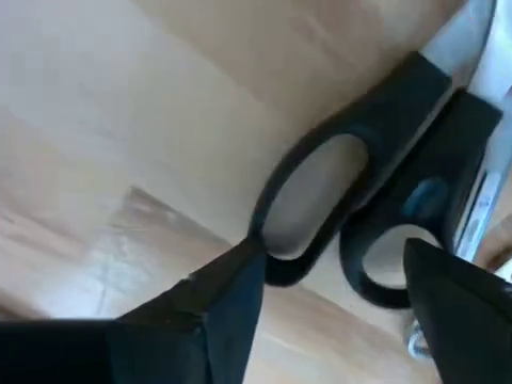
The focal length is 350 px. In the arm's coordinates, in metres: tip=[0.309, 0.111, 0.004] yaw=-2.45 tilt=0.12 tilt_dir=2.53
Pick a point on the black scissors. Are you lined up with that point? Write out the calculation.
Black scissors: pixel (384, 186)
Spot straight below the gripper: (334, 242)
Error right in the picture ≈ 0.014 m
Error up in the picture ≈ 0.021 m
Picture right, in the arm's axes = (cos(yaw), sin(yaw)) = (cos(-2.45), sin(-2.45)) = (-0.770, -0.638)
Picture up, in the arm's axes = (-sin(yaw), cos(yaw)) = (0.638, -0.770)
Move = error right × picture right + error up × picture up = 0.014 × (-0.770, -0.638) + 0.021 × (0.638, -0.770) = (0.003, -0.025) m
Goal = tip + move = (0.309, 0.111) + (0.003, -0.025) = (0.312, 0.086) m
Distance to move = √(0.003² + (-0.025)²) = 0.025 m
Lined up (within 0.02 m)? 0.025 ≥ 0.02, so no
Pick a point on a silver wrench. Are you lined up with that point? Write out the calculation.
Silver wrench: pixel (507, 123)
Spot straight below the gripper: (334, 242)
Error right in the picture ≈ 0.049 m
Error up in the picture ≈ 0.039 m
Picture right, in the arm's axes = (cos(yaw), sin(yaw)) = (cos(-2.45), sin(-2.45)) = (-0.770, -0.638)
Picture up, in the arm's axes = (-sin(yaw), cos(yaw)) = (0.638, -0.770)
Move = error right × picture right + error up × picture up = 0.049 × (-0.770, -0.638) + 0.039 × (0.638, -0.770) = (-0.013, -0.061) m
Goal = tip + move = (0.309, 0.111) + (-0.013, -0.061) = (0.296, 0.050) m
Distance to move = √((-0.013)² + (-0.061)²) = 0.062 m
Lined up (within 0.02 m)? 0.062 ≥ 0.02, so no
